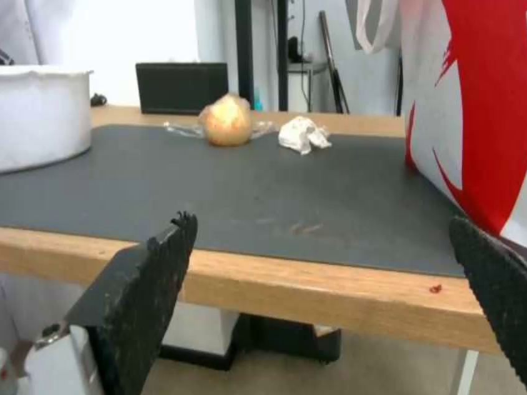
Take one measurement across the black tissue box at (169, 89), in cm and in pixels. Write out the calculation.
Actual span ~ 22.7 cm
Endpoints: (138, 89), (227, 89)
Span in the image = 227 - 138 = 89 px
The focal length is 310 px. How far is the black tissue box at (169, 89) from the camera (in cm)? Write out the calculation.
Distance = focal length * actual span / span in the image = 310 * 22.7 / 89 = 79.1 cm
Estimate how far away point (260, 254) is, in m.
0.241
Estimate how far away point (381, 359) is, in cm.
129.3
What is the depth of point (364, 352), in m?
1.322
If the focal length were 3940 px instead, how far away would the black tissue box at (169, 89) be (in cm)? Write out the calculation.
Distance = focal length * actual span / span in the image = 3940 * 22.7 / 89 = 1004.9 cm
